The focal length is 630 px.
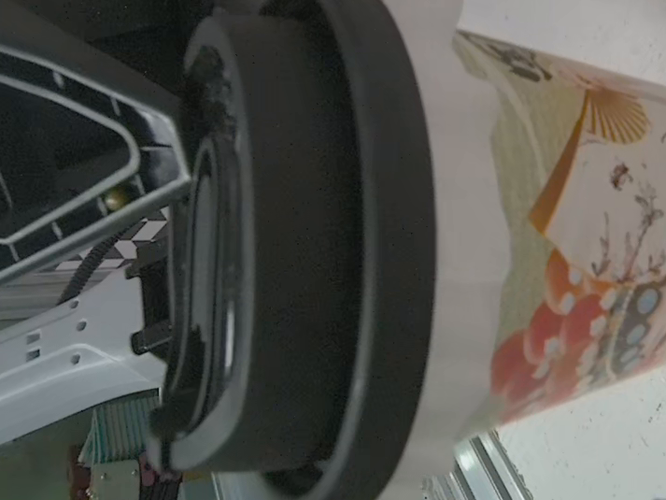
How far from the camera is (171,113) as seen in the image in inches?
4.65

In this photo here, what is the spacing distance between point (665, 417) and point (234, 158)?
21.5 cm

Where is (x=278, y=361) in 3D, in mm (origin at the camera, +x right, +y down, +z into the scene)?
(-6, 13, 85)

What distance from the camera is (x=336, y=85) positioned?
0.09 m

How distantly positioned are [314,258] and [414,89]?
25 millimetres

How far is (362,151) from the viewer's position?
0.08 meters

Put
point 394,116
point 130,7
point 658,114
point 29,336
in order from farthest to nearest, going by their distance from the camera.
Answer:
point 29,336 → point 130,7 → point 658,114 → point 394,116

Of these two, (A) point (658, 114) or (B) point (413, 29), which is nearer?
(B) point (413, 29)

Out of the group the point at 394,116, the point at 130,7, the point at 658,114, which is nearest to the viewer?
the point at 394,116

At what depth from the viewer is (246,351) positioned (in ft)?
0.28

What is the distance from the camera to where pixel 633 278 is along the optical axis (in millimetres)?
104

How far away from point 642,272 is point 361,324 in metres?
0.06

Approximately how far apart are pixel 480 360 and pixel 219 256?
40mm

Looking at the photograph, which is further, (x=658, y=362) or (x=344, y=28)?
(x=658, y=362)

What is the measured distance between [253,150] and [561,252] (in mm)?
49

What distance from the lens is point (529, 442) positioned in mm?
306

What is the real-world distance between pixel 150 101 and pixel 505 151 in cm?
6.6

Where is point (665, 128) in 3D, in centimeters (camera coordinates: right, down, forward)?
(6.6, -2.2, 11.4)

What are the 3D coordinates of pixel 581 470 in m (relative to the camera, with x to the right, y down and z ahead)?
(0.112, 0.091, 0.275)

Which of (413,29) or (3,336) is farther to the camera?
(3,336)

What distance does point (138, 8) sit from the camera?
0.18m

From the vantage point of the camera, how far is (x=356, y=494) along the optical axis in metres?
0.09

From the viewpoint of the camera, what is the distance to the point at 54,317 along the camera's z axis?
1.300ft
